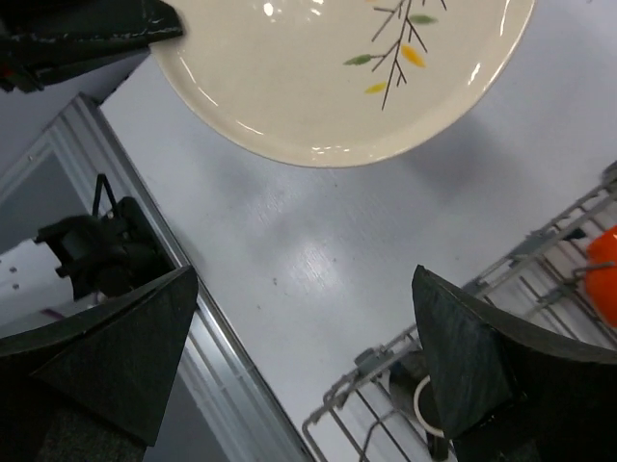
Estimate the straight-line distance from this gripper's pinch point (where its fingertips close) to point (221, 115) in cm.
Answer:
11.9

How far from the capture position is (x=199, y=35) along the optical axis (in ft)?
0.697

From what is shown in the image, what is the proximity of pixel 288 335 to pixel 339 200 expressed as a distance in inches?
7.17

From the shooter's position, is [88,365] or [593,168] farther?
[593,168]

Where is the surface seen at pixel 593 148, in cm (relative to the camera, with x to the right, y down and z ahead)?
(29.3, -8.5, 39.5)

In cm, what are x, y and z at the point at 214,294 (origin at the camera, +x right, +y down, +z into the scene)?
(-13.8, 8.8, 51.4)

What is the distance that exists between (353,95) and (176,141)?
0.406 metres

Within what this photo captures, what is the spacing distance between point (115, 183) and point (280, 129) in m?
0.454

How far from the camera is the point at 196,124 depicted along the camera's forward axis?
0.537m

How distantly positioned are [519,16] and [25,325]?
1.605ft

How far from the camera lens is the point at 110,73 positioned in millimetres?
583

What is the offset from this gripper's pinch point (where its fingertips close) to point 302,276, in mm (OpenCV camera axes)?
(-12, 41, 330)

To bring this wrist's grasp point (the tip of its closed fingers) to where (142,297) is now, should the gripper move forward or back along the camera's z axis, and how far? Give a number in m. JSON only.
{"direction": "back", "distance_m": 0.041}

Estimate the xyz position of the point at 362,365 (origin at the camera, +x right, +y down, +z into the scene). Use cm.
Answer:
(5.3, 15.8, 43.9)

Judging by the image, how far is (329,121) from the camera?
0.212 metres

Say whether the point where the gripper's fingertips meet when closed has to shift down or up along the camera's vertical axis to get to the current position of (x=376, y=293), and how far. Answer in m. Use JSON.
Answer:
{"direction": "down", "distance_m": 0.058}

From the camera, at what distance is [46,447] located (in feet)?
0.238

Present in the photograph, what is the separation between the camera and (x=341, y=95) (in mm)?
210

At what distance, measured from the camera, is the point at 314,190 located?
1.577 ft

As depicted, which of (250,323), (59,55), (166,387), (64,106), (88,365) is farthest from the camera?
(64,106)

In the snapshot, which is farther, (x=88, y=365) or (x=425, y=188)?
(x=425, y=188)

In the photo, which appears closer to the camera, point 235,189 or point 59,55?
point 59,55

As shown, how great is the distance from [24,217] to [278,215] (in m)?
0.451

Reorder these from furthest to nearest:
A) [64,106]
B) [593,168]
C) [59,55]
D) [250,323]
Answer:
[64,106], [250,323], [593,168], [59,55]

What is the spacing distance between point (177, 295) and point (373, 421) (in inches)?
15.39

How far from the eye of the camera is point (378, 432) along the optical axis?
44.2 centimetres

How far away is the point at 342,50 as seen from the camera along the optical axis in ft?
0.680
